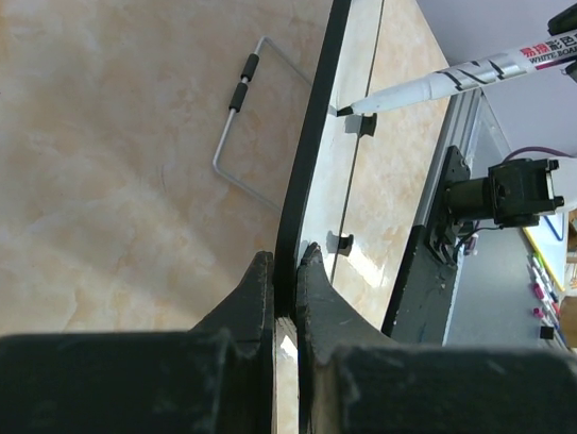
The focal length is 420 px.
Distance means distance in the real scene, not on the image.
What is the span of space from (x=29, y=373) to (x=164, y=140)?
11.42 inches

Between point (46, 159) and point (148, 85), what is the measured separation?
0.306 feet

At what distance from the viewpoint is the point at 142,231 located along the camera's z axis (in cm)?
29.2

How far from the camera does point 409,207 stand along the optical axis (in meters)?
0.572

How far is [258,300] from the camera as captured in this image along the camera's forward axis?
0.102 meters

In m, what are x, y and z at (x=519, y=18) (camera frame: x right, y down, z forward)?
(0.389, -0.334, 0.688)

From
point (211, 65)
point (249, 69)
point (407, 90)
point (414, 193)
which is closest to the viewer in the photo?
point (407, 90)

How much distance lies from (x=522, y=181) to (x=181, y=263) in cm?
45.0

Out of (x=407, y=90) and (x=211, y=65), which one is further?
(x=211, y=65)

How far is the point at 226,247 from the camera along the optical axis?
0.344 meters

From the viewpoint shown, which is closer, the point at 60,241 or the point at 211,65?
the point at 60,241

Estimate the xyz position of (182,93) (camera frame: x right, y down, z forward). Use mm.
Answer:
(-84, -98, 325)

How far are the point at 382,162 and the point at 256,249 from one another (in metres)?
0.241

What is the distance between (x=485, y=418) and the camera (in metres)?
0.037

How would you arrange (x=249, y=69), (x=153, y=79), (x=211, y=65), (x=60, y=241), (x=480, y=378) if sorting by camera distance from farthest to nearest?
(x=249, y=69) → (x=211, y=65) → (x=153, y=79) → (x=60, y=241) → (x=480, y=378)

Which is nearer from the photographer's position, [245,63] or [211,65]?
[211,65]

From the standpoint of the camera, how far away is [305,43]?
0.440 m

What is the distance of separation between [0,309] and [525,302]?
3.002ft

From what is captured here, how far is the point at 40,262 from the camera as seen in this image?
0.803ft

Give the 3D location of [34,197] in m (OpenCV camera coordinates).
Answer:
(-0.152, -0.012, 0.245)

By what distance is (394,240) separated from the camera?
535 mm

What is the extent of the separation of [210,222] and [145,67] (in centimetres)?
12.8

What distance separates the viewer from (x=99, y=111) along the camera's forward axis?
0.277 metres
